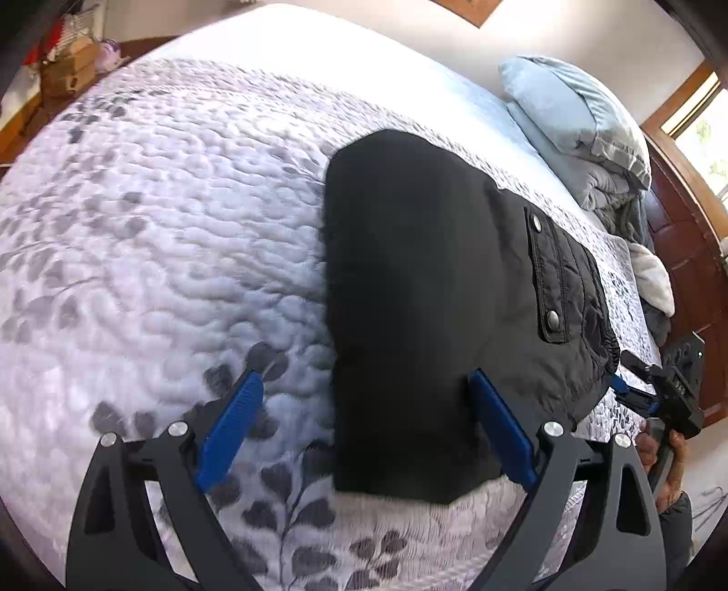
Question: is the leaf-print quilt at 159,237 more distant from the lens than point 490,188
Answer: nope

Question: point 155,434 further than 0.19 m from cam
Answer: nope

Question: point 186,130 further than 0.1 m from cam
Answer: yep

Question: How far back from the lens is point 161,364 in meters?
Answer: 0.123 m

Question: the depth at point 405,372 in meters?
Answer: 0.120 m

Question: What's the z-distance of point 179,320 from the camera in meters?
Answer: 0.138 m

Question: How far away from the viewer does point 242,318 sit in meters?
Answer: 0.158 m

